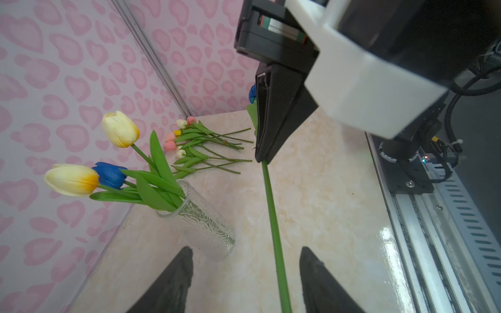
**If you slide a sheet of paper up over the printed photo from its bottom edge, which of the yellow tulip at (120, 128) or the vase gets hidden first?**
the vase

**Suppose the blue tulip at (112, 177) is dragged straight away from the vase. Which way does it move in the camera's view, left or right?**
left

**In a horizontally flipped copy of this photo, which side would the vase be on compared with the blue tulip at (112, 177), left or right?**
left

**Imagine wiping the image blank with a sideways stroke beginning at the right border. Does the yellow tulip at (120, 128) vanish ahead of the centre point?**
no

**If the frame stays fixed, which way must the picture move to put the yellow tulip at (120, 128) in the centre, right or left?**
right

